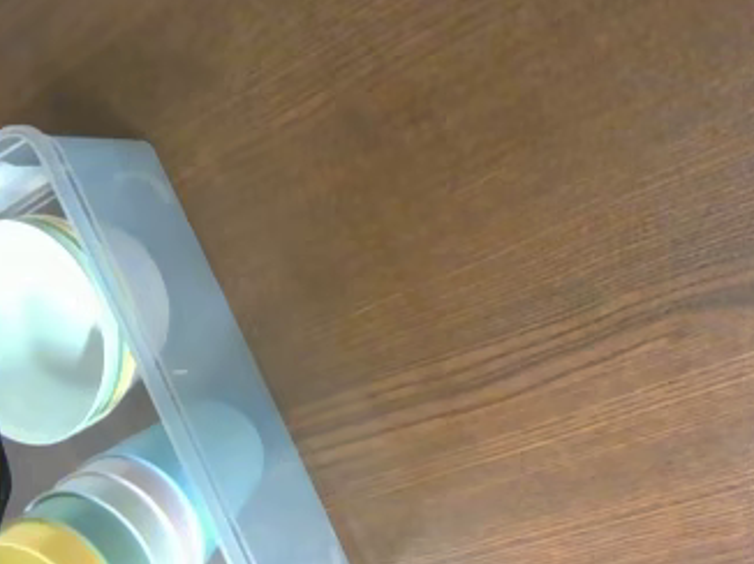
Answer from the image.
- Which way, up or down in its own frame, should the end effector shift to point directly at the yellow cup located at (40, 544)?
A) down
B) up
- A
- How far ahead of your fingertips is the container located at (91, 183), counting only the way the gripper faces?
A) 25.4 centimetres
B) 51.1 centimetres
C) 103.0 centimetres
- A
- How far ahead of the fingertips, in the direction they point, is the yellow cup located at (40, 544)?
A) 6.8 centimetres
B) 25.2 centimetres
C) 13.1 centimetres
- C
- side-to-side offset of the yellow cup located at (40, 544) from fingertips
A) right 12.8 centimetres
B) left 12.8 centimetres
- B
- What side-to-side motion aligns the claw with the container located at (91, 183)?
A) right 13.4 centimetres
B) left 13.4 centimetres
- B
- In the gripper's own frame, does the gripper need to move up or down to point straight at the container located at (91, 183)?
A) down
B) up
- A
